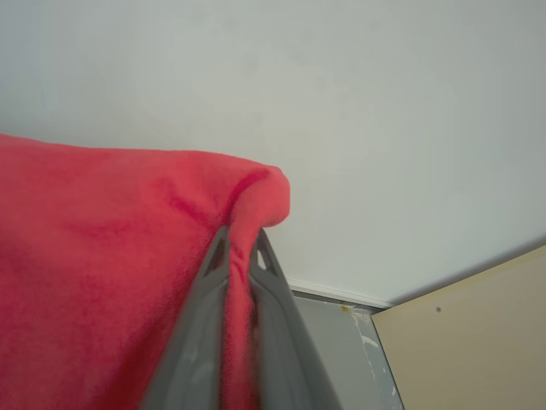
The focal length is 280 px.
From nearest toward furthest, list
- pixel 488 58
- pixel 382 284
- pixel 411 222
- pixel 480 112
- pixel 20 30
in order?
pixel 20 30, pixel 488 58, pixel 480 112, pixel 411 222, pixel 382 284

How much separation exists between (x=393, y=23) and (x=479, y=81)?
5.27 inches

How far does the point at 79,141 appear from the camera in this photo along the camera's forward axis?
0.296 metres

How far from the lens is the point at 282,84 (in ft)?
0.989

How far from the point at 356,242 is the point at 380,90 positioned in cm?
29.6

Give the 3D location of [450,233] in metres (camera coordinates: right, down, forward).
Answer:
(0.330, 0.053, 0.532)

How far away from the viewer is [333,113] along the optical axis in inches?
13.24

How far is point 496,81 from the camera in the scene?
0.321 m

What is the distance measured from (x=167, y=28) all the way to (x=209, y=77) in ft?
0.177

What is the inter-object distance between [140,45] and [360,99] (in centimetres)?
23.5

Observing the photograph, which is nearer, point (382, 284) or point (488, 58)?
point (488, 58)

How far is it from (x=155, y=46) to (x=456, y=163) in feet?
1.365

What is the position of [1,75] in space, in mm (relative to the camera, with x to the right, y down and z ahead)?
(-250, -121, 234)

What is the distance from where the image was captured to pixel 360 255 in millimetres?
584

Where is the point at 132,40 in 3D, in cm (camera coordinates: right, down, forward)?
(-12.4, -14.6, 24.3)

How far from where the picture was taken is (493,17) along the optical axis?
27.3 centimetres

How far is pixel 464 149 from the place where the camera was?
40.2 centimetres

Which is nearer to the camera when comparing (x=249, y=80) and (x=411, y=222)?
(x=249, y=80)

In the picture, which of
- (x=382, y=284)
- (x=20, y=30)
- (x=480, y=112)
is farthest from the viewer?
(x=382, y=284)

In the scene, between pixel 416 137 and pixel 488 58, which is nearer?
pixel 488 58

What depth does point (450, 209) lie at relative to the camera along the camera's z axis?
1.599 ft

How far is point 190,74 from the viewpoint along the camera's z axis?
27.5 cm

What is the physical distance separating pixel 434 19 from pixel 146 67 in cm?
27.9
